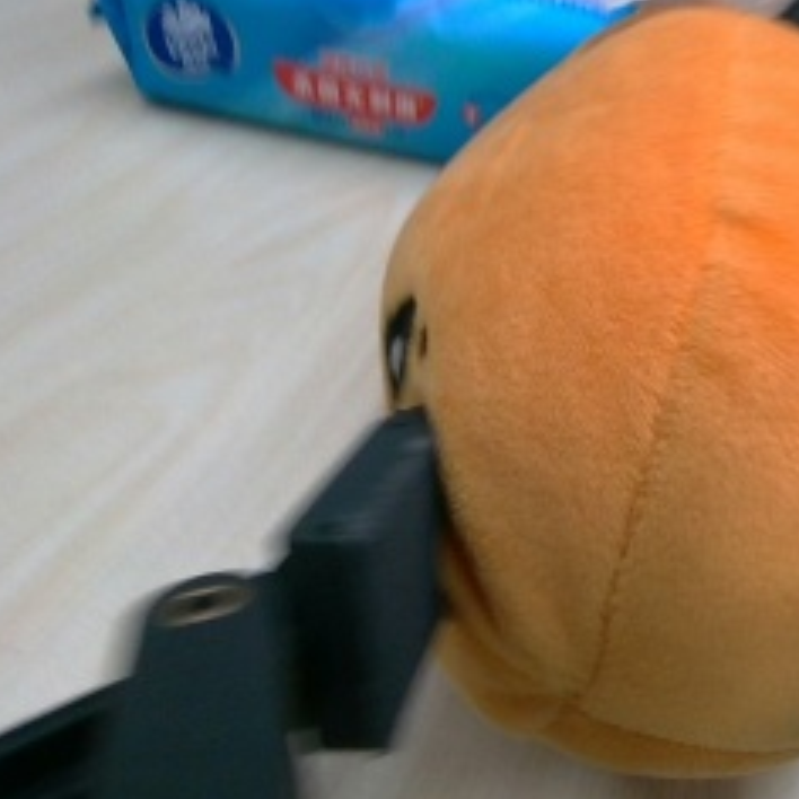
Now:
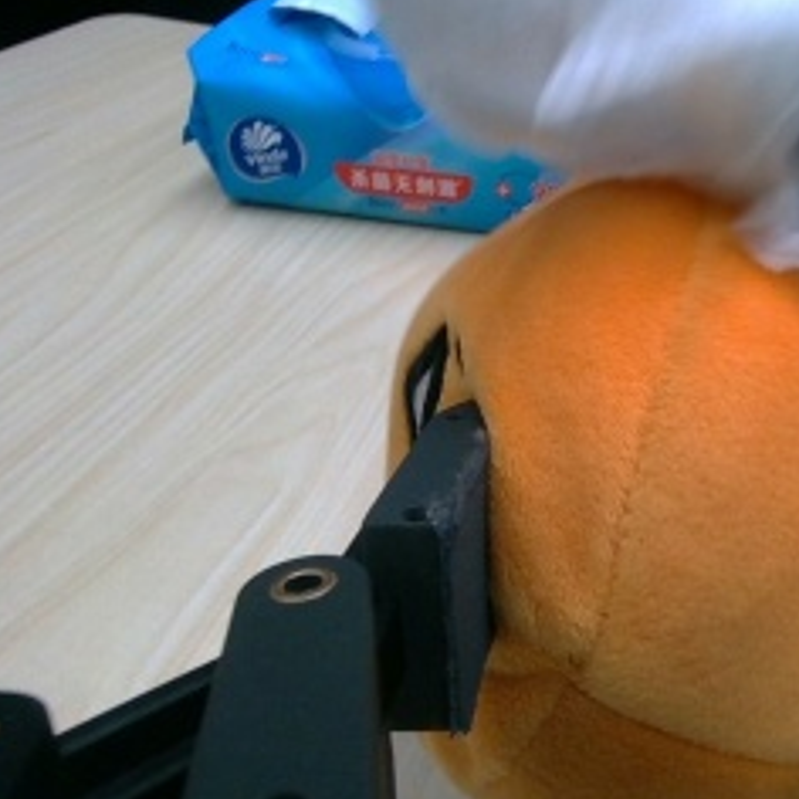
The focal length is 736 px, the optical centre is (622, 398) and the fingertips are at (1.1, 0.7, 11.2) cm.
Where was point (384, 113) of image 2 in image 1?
[337, 4]
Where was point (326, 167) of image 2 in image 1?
[263, 66]
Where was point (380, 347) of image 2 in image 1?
[313, 273]
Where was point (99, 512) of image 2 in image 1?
out of view
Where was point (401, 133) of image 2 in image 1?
[356, 30]
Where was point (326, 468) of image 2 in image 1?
[229, 405]
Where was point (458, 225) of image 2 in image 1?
[416, 151]
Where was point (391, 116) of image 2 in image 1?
[345, 8]
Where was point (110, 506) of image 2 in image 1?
out of view
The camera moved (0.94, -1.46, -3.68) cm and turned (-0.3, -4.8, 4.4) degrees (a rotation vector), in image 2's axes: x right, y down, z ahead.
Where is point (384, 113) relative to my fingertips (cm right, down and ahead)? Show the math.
In image 1: (337, 4)
Lens distortion: small
Corrected for the turn = (337, 4) rotated by (0.3, 4.8, -4.4) degrees = (377, 31)
Disparity in y = 31 - 113 = -82 px
Pixels from centre = 31 - 398 = -367 px
Depth = (focal length * move down - pixels from centre * move ahead) / disparity = (736 * (-1.46) - (-367) * (-3.68)) / (-82) = (-1074.56 - 1350.56) / (-82) = -2425.12 / (-82) = 29.6 cm
Right of the camera = (x - centre x) * depth / focal length = (384 - 622) * 29.6 / 736 = -9.6 cm
Down from the camera = (y - centre y) * depth / focal length = (113 - 398) * 29.6 / 736 = -11.5 cm
From the fingertips = (right, down, depth) - fingertips = (-9.6, -11.5, 29.6) - (1.1, 0.7, 11.2) = (-10.7, -12.2, 18.4) cm
Between the fingers? no
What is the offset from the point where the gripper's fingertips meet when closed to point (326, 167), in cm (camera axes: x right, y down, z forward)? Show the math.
In image 1: (263, 66)
Lens distortion: small
Corrected for the turn = (263, 66) rotated by (0.3, 4.8, -4.4) degrees = (312, 99)
Disparity in y = 99 - 167 = -68 px
Pixels from centre = 99 - 398 = -299 px
Depth = (focal length * move down - pixels from centre * move ahead) / disparity = (736 * (-1.46) - (-299) * (-3.68)) / (-68) = (-1074.56 - 1100.32) / (-68) = -2174.88 / (-68) = 32.0 cm
Right of the camera = (x - centre x) * depth / focal length = (326 - 622) * 32.0 / 736 = -12.9 cm
Down from the camera = (y - centre y) * depth / focal length = (167 - 398) * 32.0 / 736 = -10.0 cm
From the fingertips = (right, down, depth) - fingertips = (-12.9, -10.0, 32.0) - (1.1, 0.7, 11.2) = (-14.0, -10.7, 20.8) cm
Between the fingers? no
